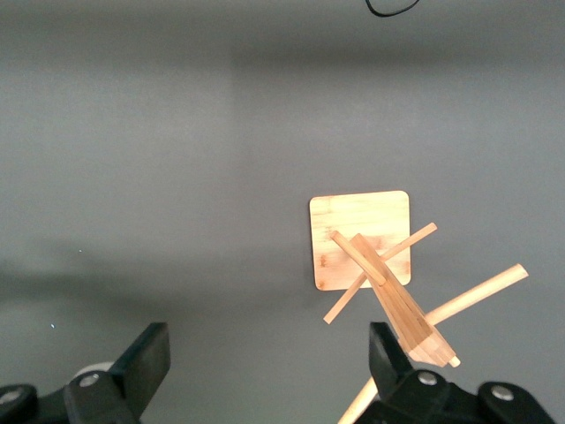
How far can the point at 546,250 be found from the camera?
1.872 ft

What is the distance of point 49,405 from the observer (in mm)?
101

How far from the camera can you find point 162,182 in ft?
1.894

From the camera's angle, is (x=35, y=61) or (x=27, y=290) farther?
(x=27, y=290)

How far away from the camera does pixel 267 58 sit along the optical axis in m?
0.541

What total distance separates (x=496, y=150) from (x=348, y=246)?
0.385 metres

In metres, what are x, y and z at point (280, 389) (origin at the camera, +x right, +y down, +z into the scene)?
(-0.009, 0.327, 0.628)

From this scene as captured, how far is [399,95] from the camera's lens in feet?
1.778

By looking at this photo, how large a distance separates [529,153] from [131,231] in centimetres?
67.7

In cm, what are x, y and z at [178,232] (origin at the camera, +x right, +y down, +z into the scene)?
(-18.4, 3.3, 58.9)

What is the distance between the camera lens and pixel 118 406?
87mm

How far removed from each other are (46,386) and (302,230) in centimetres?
57.3

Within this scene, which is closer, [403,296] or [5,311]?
[403,296]

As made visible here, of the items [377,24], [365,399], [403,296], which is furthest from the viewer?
[377,24]

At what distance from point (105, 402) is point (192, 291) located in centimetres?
53.3

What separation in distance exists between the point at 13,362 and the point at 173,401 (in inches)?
12.19

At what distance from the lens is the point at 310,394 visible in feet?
2.059

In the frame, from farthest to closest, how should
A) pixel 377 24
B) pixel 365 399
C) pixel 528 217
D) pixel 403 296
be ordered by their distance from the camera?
pixel 528 217
pixel 377 24
pixel 403 296
pixel 365 399

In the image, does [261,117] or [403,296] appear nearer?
[403,296]

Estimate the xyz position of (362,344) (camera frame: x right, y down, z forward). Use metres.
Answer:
(0.138, 0.234, 0.609)

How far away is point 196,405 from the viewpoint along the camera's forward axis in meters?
0.639

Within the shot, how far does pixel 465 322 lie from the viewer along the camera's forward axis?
0.596m

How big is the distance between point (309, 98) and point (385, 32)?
6.06 inches
